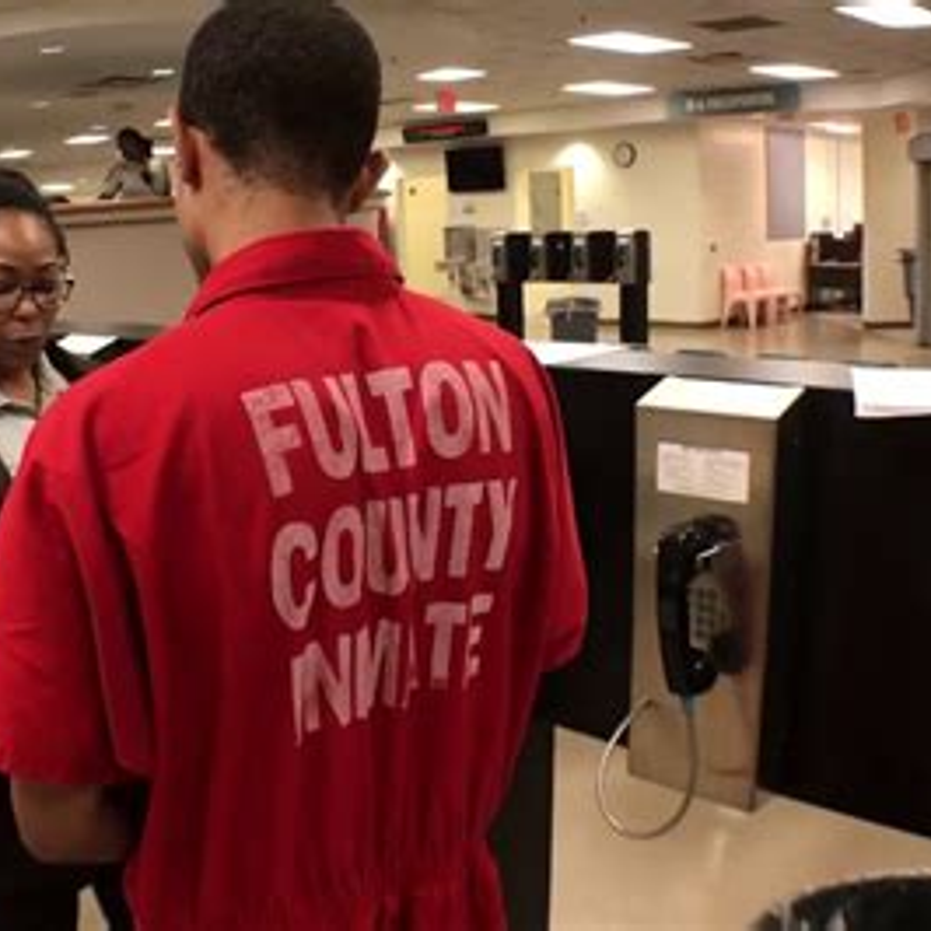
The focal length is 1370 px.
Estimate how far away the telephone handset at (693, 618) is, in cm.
201.0
